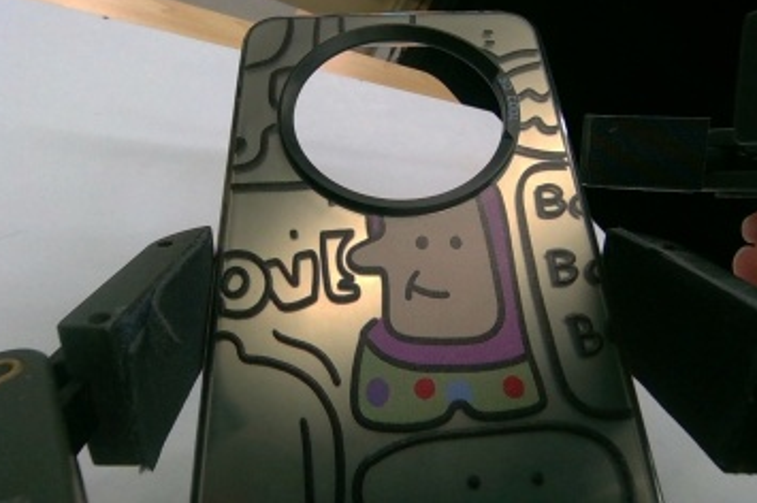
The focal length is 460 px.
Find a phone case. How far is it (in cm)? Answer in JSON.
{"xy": [416, 380], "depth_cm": 8.1}
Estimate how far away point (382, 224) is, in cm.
9.3
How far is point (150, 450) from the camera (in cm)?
7.3
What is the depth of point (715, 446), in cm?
7.3
